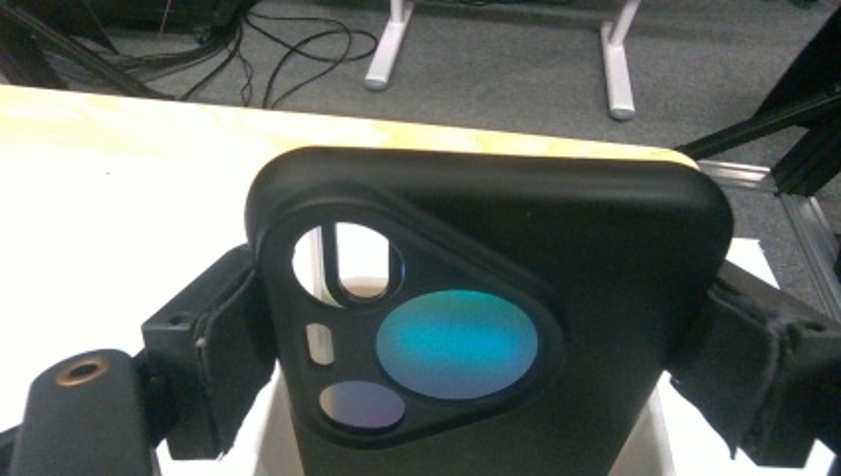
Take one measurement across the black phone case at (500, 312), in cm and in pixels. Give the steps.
True span ≈ 7.5 cm
Endpoints: (270, 312), (697, 312)
Span in the image = 697 - 270 = 427 px
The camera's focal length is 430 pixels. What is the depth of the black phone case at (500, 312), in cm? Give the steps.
Depth = focal length × true span / span in the image = 430 × 7.5 / 427 = 7.6 cm
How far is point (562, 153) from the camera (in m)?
0.317
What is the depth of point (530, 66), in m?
1.453
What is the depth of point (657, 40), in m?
1.558
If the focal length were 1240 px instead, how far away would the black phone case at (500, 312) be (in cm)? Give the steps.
Depth = focal length × true span / span in the image = 1240 × 7.5 / 427 = 21.8 cm
